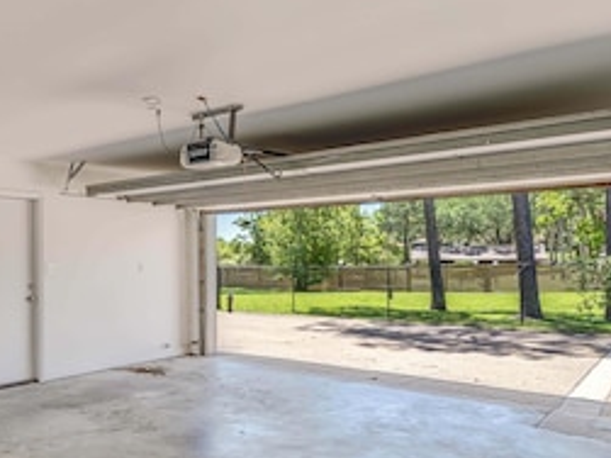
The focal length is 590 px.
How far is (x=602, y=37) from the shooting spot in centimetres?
355

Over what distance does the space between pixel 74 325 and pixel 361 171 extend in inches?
143

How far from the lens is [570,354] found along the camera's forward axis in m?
9.73

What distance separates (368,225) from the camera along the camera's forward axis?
73.0 feet

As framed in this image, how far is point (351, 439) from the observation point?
4.65 metres

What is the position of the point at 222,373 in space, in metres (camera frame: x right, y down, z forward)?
(-1.04, 1.73, 6.96)

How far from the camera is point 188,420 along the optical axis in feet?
16.0

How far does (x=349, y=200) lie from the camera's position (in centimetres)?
698

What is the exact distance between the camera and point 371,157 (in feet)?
16.4

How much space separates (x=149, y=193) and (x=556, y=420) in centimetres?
445

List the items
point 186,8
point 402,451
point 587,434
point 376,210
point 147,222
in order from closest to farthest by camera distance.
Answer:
point 186,8 < point 402,451 < point 587,434 < point 147,222 < point 376,210

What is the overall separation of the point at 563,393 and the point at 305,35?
5139 mm

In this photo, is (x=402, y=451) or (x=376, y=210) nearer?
(x=402, y=451)

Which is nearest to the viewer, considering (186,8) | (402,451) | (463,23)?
(186,8)

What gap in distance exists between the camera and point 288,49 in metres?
3.34

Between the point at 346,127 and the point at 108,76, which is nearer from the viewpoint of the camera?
the point at 108,76

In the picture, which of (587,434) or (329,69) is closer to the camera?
(329,69)

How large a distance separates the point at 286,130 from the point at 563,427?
329cm

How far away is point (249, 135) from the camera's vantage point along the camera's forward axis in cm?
544

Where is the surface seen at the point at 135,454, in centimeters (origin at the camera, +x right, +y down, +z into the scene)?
(-120, 157, 390)

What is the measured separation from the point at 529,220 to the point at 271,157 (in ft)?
34.5

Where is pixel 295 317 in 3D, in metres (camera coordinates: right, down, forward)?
(-0.42, 2.11, 14.30)

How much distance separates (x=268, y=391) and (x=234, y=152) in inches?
110
